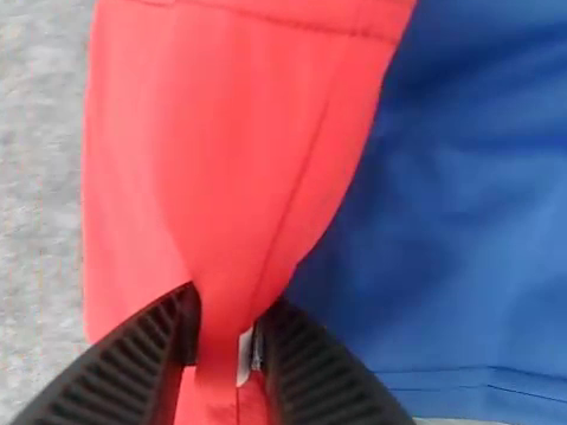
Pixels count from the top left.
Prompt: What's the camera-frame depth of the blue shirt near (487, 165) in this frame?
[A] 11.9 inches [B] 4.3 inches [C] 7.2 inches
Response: [C]

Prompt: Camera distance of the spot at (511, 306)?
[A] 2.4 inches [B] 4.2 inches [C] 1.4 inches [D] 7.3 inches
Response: [D]

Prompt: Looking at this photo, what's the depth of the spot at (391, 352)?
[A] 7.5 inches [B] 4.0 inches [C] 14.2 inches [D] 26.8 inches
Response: [A]

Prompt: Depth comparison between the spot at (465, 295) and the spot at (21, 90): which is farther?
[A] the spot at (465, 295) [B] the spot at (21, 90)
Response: [B]

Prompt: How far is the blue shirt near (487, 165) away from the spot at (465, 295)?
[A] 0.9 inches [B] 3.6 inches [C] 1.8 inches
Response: [C]

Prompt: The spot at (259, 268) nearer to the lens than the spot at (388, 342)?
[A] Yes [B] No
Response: [A]

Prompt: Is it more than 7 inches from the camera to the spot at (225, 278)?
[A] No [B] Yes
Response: [A]

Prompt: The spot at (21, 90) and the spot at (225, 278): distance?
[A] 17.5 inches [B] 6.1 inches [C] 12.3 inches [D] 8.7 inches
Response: [B]

